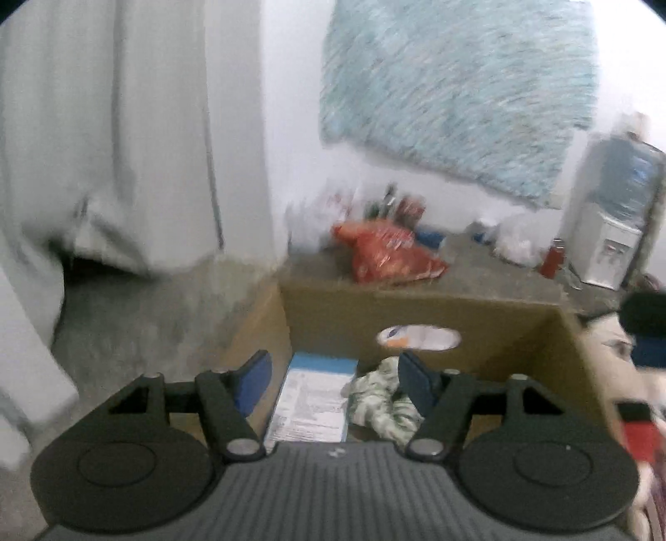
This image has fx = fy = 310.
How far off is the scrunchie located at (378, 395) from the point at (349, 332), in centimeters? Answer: 7 centimeters
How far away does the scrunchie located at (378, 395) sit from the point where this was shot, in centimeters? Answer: 26 centimeters
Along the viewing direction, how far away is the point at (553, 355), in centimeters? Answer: 25 centimeters
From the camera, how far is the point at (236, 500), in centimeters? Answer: 5 centimeters
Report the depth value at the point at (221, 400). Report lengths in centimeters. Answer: 8 centimeters
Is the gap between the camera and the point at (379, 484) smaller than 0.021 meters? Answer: no
